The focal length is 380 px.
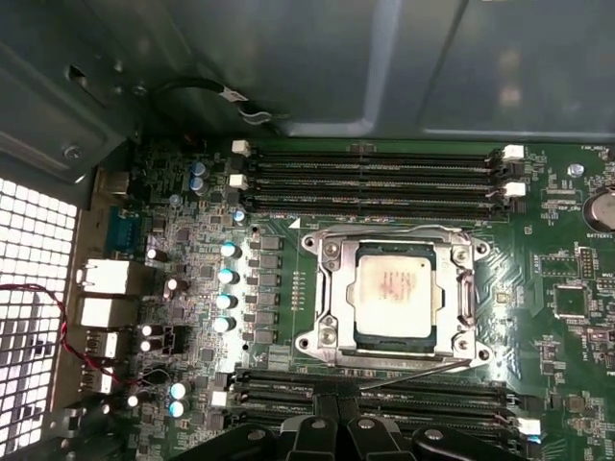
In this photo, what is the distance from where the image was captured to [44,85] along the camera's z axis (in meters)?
0.137

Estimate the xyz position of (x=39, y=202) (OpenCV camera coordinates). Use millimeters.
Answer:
(-120, -15, 169)

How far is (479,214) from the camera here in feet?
0.680

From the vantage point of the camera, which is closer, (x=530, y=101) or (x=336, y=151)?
(x=530, y=101)

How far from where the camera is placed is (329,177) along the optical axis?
0.717 feet

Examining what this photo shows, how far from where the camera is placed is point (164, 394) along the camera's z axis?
20.9cm

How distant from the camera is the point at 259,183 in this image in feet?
0.724

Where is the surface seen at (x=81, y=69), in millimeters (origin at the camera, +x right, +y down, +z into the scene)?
(-90, -66, 150)

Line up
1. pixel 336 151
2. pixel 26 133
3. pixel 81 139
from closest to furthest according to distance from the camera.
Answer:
pixel 26 133, pixel 81 139, pixel 336 151

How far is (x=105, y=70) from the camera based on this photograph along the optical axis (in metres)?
0.162

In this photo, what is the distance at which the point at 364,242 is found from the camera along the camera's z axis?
21.1cm

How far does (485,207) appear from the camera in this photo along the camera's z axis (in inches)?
8.14

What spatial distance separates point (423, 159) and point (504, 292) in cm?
8.4

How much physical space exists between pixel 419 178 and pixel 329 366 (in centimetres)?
11.5

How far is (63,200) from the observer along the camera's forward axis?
183 mm

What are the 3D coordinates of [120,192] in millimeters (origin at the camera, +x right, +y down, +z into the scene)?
(-102, -23, 205)

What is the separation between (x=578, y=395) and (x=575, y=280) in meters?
0.058

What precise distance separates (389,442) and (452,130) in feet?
0.561

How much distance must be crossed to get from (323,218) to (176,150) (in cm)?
10.2

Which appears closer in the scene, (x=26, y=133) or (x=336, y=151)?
(x=26, y=133)

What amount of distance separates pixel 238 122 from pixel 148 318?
124 millimetres

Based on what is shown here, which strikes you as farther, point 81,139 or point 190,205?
point 190,205

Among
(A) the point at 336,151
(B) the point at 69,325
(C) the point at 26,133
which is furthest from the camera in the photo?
(A) the point at 336,151
